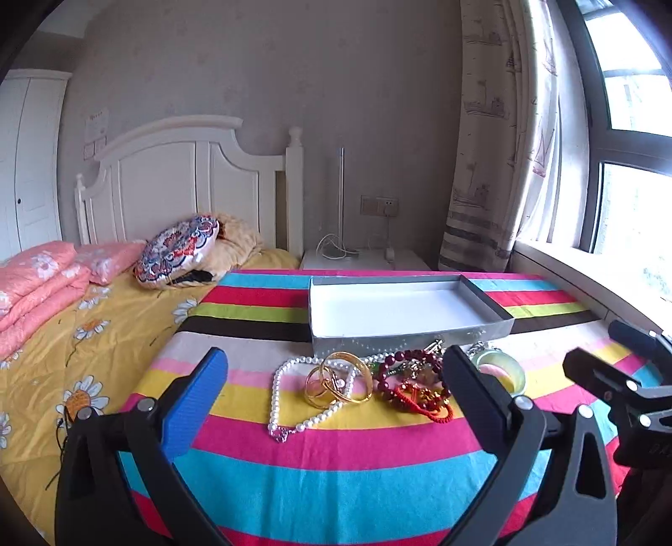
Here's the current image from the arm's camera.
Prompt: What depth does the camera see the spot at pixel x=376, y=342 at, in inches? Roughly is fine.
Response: 12 inches

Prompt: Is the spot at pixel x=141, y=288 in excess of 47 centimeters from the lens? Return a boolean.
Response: true

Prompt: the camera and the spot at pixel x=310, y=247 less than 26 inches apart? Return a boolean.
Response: false

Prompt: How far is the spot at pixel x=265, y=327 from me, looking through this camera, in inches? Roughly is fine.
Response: 14 inches

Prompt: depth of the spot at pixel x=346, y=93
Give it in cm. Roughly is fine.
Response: 96 centimeters

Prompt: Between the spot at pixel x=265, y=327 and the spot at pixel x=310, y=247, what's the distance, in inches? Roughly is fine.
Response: 35 inches

